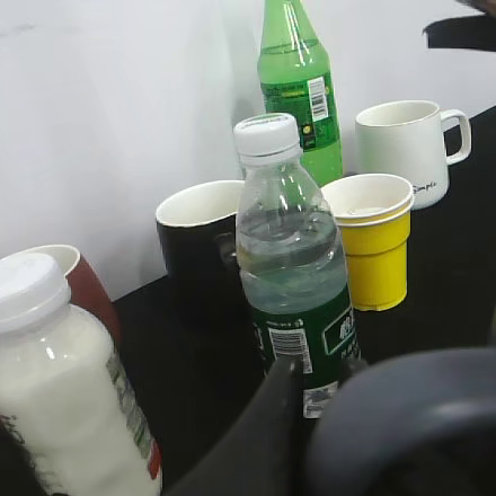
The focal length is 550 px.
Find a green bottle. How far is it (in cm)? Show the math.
Pixel: (295, 73)
Opposite edges: (264, 97), (332, 87)
Size in pixels = sqrt((332 - 264)**2 + (97 - 87)**2) = 69 px
True size ~ 5.8 cm
Distance = focal length * true size / size in pixels = 550 * 5.8 / 69 = 46.2 cm
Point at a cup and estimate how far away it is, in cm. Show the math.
Pixel: (195, 213)
Opposite edges: (198, 185), (204, 325)
Size in pixels = sqrt((204 - 198)**2 + (325 - 185)**2) = 140 px
True size ~ 11.7 cm
Distance = focal length * true size / size in pixels = 550 * 11.7 / 140 = 46.0 cm
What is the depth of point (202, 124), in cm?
50.6
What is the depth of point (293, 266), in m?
0.281
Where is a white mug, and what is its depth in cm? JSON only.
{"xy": [400, 134], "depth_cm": 52.5}
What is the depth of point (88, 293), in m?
0.374
